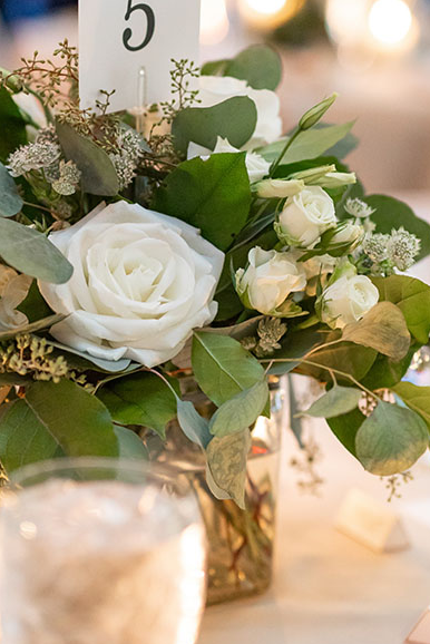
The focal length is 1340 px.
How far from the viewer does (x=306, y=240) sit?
899mm

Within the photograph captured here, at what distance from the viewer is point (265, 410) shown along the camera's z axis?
36.5 inches

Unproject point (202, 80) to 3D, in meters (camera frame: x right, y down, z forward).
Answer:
(-0.01, -0.19, 1.03)

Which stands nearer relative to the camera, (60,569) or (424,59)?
(60,569)

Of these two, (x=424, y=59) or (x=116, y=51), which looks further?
(x=424, y=59)

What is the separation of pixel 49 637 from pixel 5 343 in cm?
31

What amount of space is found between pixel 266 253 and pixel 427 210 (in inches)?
33.1

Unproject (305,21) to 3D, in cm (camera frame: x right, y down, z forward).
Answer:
(27, -90, 402)

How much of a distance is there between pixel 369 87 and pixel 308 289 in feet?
9.33

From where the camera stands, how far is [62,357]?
0.86m

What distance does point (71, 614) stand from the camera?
59 cm

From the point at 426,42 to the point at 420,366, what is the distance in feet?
12.0

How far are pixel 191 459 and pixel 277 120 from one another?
0.87 ft

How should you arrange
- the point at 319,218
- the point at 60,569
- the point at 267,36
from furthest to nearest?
1. the point at 267,36
2. the point at 319,218
3. the point at 60,569

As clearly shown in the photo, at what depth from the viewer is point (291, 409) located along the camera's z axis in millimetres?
1042

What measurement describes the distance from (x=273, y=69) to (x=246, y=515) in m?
0.38

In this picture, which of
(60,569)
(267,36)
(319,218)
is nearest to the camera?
(60,569)

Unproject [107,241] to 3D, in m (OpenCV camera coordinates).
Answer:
(-0.07, -0.05, 0.87)

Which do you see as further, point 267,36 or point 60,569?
point 267,36

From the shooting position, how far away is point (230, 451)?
87 cm

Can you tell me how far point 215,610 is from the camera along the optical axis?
101 centimetres

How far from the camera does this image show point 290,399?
106 centimetres

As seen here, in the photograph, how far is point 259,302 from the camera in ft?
2.91
